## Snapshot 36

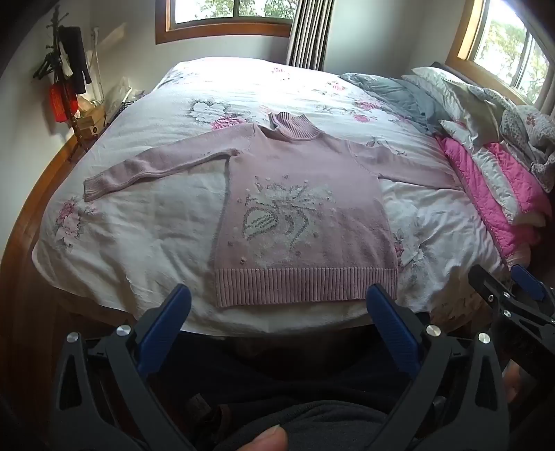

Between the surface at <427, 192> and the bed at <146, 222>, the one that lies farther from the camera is the surface at <427, 192>.
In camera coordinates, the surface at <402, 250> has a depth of 19 in.
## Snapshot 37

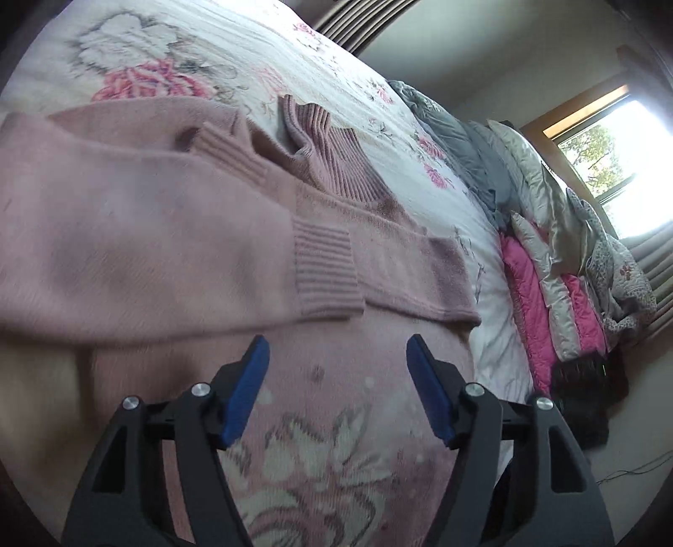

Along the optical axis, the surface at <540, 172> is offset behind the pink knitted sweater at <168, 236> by 24 in.
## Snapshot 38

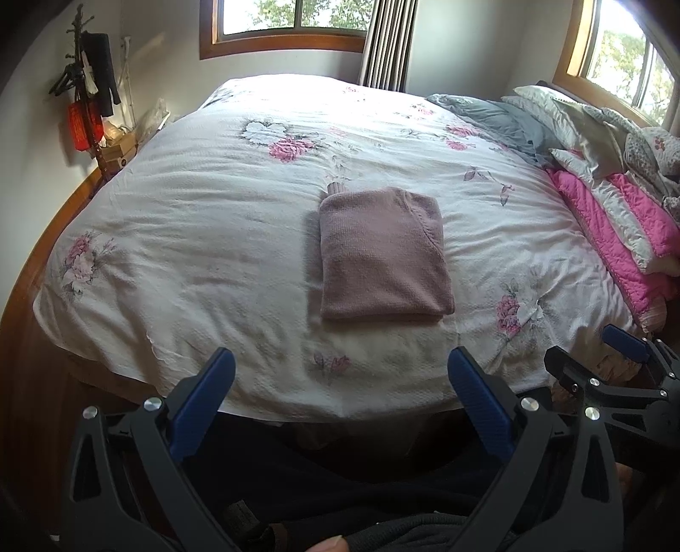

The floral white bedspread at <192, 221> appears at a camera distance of 16 in.
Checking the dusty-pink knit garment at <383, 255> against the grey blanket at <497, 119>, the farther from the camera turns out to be the grey blanket.
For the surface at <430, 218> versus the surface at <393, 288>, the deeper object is the surface at <430, 218>.
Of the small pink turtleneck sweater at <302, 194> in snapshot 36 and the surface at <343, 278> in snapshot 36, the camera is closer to the surface at <343, 278> in snapshot 36.
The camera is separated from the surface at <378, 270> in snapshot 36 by 18 in.
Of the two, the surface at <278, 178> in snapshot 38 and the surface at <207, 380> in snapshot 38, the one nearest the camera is the surface at <207, 380> in snapshot 38.
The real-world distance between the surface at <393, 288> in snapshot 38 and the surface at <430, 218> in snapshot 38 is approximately 7 in.
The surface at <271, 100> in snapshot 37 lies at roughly 10 in from the camera.
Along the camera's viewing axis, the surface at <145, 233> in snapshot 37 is 4 in out.
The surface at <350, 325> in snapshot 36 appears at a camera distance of 18 in.
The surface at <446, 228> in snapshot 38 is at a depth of 20 in.
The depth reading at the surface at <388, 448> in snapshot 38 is 24 in.
